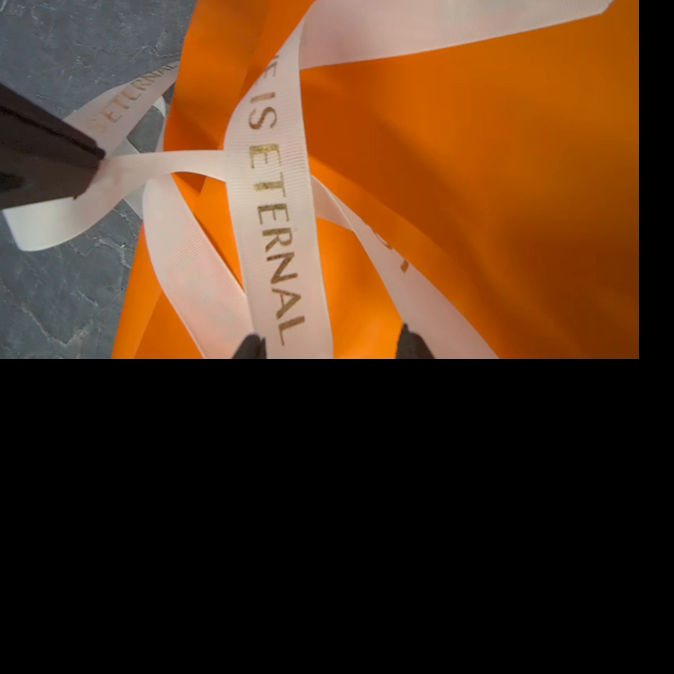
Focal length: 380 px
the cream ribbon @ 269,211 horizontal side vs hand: left
